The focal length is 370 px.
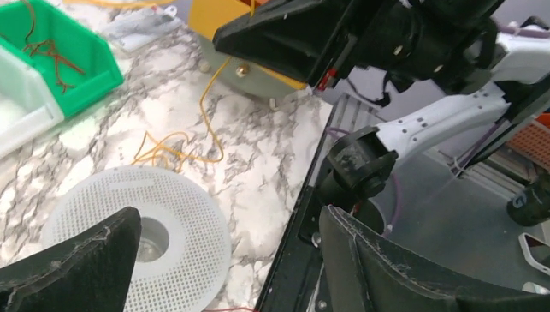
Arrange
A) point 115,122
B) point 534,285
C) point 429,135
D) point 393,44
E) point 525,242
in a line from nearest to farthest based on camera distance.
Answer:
point 393,44 → point 429,135 → point 115,122 → point 534,285 → point 525,242

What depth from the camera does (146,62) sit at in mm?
676

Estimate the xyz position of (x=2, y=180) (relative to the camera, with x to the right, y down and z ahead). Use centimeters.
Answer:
(-34.0, 3.0, 43.5)

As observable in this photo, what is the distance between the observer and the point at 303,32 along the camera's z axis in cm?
28.4

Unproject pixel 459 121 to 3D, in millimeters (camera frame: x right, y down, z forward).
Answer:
(255, -48, 532)

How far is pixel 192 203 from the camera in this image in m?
0.446

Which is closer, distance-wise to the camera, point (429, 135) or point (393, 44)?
point (393, 44)

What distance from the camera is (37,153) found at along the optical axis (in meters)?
0.477

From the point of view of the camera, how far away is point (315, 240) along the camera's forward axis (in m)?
0.560

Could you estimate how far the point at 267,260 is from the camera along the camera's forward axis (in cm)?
51.4

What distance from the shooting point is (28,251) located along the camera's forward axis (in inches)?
15.64

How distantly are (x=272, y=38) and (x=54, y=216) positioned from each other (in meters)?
0.288

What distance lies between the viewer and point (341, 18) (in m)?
0.276

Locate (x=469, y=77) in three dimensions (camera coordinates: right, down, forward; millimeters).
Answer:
(179, -72, 357)

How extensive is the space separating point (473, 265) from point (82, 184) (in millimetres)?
644

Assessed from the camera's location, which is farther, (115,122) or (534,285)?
(534,285)

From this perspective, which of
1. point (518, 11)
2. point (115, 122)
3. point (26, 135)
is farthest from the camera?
point (518, 11)

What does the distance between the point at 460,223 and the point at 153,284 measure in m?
0.598

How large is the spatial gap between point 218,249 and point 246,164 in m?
0.212

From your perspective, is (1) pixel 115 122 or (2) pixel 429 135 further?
(1) pixel 115 122

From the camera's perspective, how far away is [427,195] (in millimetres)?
740

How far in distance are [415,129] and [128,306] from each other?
0.415 metres

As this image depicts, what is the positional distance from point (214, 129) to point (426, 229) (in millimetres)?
416
